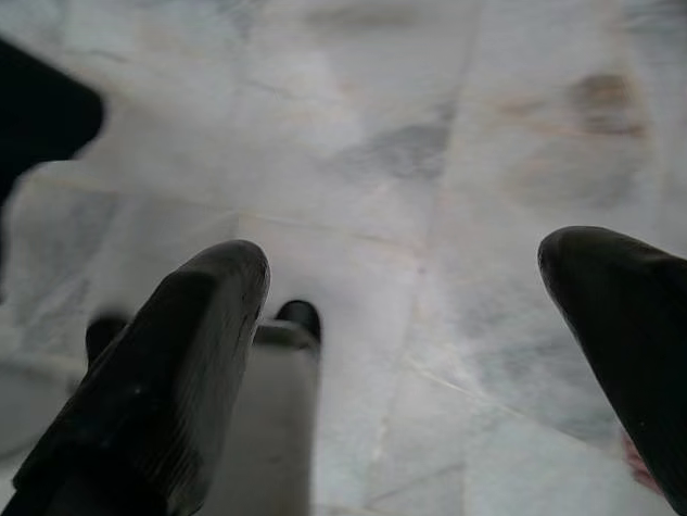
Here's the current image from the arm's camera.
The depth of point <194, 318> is 63 mm.
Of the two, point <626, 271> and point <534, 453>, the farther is point <534, 453>.
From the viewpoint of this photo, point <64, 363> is 608 mm away.
